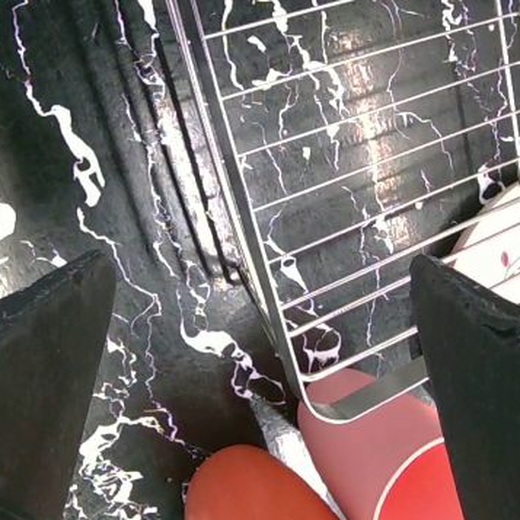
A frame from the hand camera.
Operator: If the gripper moved right, as seen from its wrist camera, would that carry it toward the salmon-pink cup? Format: JSON
Robot: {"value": "yes"}
Operator: Which side of the salmon-pink cup would you tap to send it toward the middle of the picture, right or left? Format: JSON
Robot: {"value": "right"}
